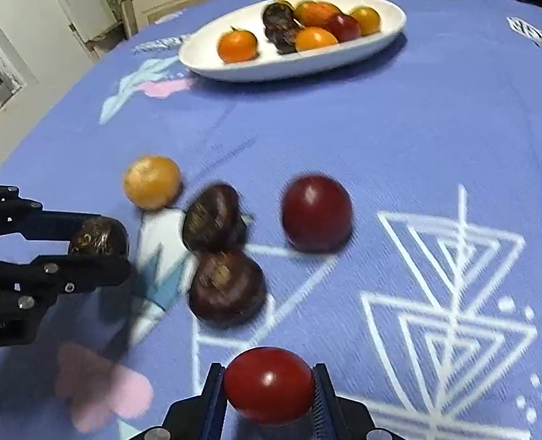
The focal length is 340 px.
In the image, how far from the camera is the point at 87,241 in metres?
0.17

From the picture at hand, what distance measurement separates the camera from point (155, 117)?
335 millimetres

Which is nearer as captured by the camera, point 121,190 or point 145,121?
point 121,190

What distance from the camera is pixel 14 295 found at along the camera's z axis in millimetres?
102

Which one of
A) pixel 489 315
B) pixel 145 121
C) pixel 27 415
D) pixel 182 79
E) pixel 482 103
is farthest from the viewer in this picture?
pixel 182 79

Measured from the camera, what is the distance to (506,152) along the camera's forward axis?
0.626 ft

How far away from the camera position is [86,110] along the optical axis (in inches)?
17.00

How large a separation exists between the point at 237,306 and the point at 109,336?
92 mm

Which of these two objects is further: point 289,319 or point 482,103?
point 482,103

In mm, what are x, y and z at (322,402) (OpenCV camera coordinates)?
(16, 53, 89)

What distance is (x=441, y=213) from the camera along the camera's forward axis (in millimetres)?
176

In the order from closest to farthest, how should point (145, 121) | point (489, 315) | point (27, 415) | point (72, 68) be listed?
point (489, 315) < point (27, 415) < point (145, 121) < point (72, 68)

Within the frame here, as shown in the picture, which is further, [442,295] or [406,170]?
[406,170]

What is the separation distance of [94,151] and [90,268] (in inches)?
9.47

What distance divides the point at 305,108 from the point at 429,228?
0.15 m

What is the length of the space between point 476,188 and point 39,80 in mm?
1543

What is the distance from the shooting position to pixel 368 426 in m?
0.07

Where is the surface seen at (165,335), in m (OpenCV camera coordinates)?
(-0.059, 0.063, 0.174)

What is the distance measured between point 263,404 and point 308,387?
0.02 meters

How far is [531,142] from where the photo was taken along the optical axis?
191 millimetres

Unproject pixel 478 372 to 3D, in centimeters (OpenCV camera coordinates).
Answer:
(9.3, 6.3, 11.9)

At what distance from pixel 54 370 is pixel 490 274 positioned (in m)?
0.27

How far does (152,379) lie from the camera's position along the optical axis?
0.520ft
